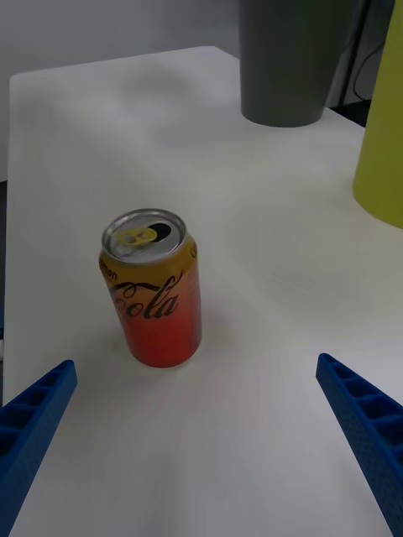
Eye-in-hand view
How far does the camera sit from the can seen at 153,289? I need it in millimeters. 199 mm from the camera.
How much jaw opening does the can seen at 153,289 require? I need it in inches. Best guess: 2.4 in.
